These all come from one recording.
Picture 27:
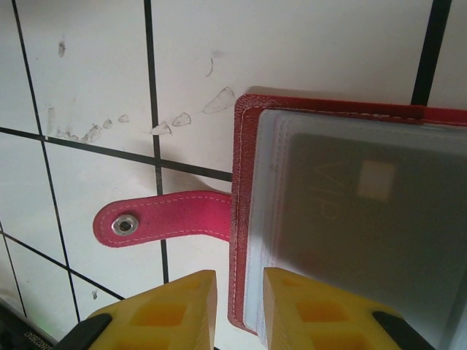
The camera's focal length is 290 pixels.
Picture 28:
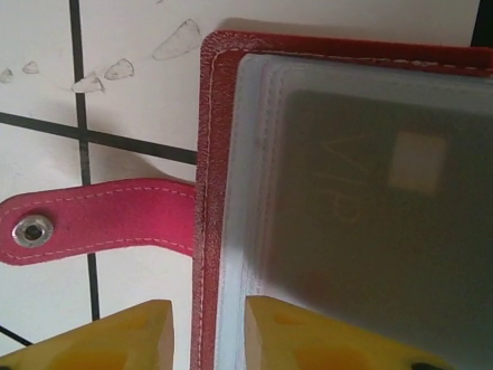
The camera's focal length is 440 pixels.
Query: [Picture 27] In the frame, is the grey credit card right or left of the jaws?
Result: right
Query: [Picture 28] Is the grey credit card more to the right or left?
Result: right
